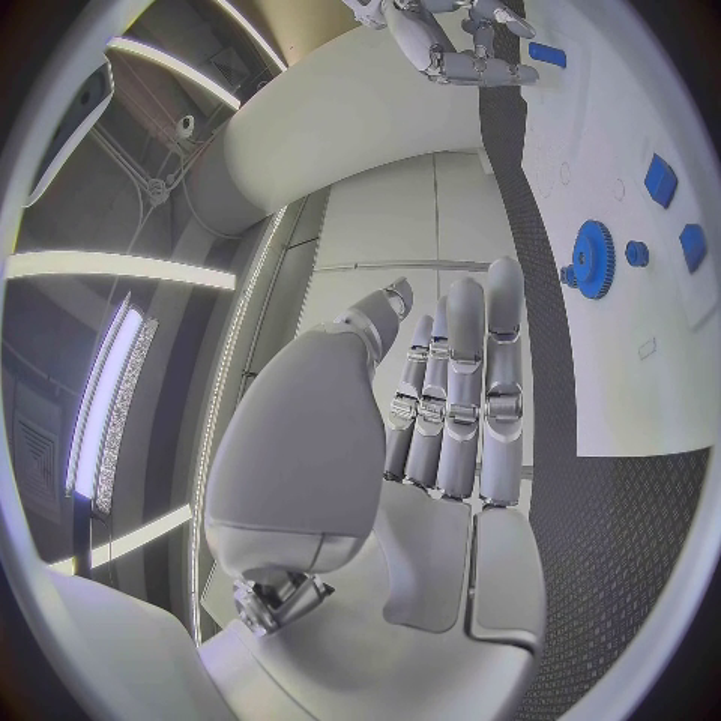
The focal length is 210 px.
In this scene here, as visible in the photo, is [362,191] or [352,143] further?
[362,191]

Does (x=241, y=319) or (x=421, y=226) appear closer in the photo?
(x=421, y=226)

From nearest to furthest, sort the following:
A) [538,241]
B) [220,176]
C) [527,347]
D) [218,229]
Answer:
[538,241], [527,347], [220,176], [218,229]

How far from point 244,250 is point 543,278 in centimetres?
205.6

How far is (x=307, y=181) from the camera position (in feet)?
3.741

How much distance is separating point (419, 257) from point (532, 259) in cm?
87.1

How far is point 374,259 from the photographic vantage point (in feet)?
3.917

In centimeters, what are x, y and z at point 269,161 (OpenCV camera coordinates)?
(-61.1, -103.9, 99.5)

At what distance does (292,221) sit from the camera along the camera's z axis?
2031 millimetres

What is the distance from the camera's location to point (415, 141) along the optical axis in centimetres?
85.4

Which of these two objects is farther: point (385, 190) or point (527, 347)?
point (385, 190)

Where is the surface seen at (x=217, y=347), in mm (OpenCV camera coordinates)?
(-1125, -91, 1326)

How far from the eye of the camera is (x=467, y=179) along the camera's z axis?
3.276 feet

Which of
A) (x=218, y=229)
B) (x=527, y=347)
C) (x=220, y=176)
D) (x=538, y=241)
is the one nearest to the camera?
(x=538, y=241)

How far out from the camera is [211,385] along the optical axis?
1282mm

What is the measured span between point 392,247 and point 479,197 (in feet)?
1.964

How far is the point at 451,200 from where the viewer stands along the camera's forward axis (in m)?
1.028

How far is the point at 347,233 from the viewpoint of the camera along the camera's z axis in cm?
132.6

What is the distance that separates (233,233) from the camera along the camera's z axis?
1.535m

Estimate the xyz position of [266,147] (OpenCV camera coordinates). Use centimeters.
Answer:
(-60.2, -105.9, 91.1)

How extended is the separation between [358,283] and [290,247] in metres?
1.208

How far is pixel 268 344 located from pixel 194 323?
0.674 meters

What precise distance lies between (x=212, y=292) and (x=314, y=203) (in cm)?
126.8
